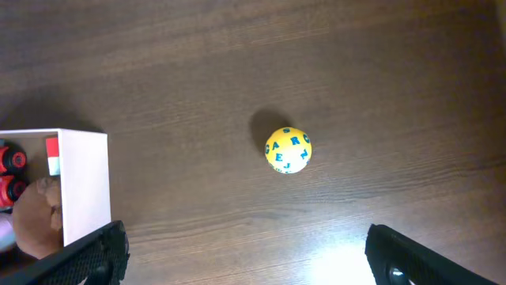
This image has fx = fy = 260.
How far sideways must you move the gripper to be aligned with the brown plush? Answer in a sentence. -> The arm's lateral step to align the jaws with the brown plush is 0.27m left.
from the fingertips, is the ball at (288, 150) under 0.48m away -> Yes
If we only count the gripper's forward direction, how far is the brown plush from the fingertips? Answer in a sentence. -> Ignoring sideways offset, the brown plush is ahead of the fingertips along the gripper's pointing direction by 0.19m.
